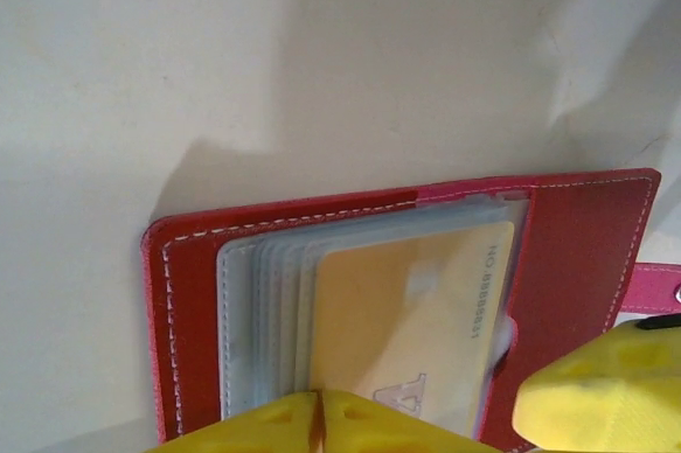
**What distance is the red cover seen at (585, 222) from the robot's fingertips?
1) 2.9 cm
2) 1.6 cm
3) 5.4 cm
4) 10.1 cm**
4)

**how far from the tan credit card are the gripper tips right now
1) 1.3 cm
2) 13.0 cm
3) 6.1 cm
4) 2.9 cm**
4)

